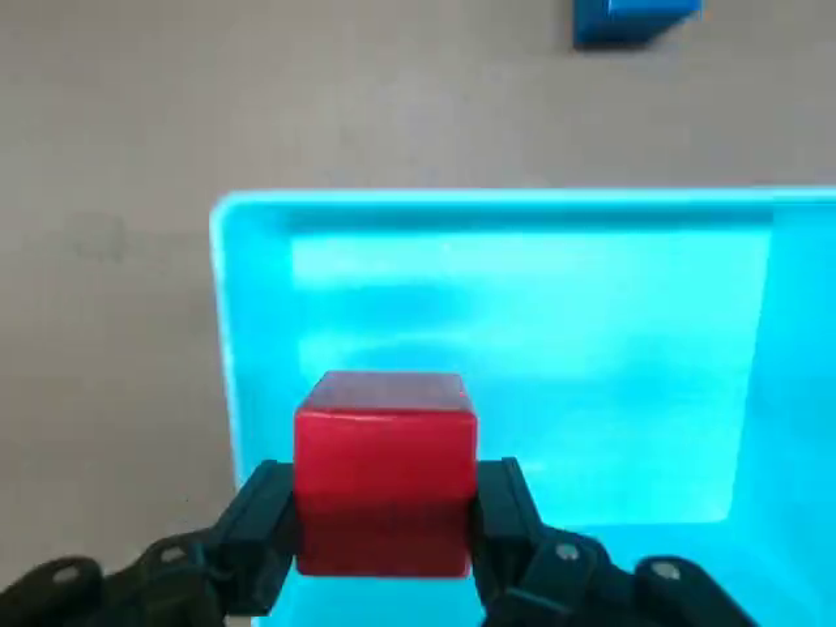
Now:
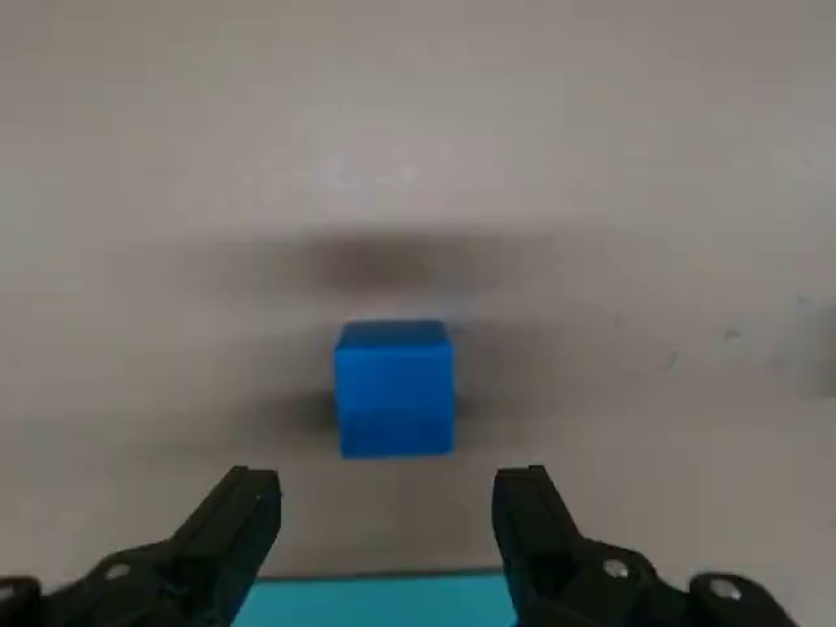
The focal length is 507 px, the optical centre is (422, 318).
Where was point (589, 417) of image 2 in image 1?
[786, 50]
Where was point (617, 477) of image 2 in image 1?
[805, 116]
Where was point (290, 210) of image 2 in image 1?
out of view
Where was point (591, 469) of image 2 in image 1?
[781, 107]
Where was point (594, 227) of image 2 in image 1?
out of view
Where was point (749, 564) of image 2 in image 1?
out of view
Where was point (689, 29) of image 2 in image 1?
out of view
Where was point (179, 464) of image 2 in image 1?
[416, 86]
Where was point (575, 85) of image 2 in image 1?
out of view
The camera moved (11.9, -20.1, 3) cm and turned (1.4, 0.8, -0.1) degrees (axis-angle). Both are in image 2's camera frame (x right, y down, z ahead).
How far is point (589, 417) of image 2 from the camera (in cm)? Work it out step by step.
Match in image 1: (786, 50)
Lens distortion: small
Without the rotation = (786, 50) rotated by (-1.4, -0.8, 0.1) degrees = (771, 69)
Parallax in y = 69 - 417 = -348 px
Pixels from centre = 69 - 318 = -249 px
Depth = (focal length * move down - pixels from centre * move ahead) / parallax = (507 * (-20.1) - (-249) * 3) / (-348) = (-10190.7 - (-747)) / (-348) = -9443.7 / (-348) = 27.1 cm
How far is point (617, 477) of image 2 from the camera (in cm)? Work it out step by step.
Match in image 1: (805, 116)
Lens distortion: small
Without the rotation = (805, 116) rotated by (-1.4, -0.8, 0.1) degrees = (791, 133)
Parallax in y = 133 - 477 = -344 px
Pixels from centre = 133 - 318 = -185 px
Depth = (focal length * move down - pixels from centre * move ahead) / parallax = (507 * (-20.1) - (-185) * 3) / (-344) = (-10190.7 - (-555)) / (-344) = -9635.7 / (-344) = 28.0 cm
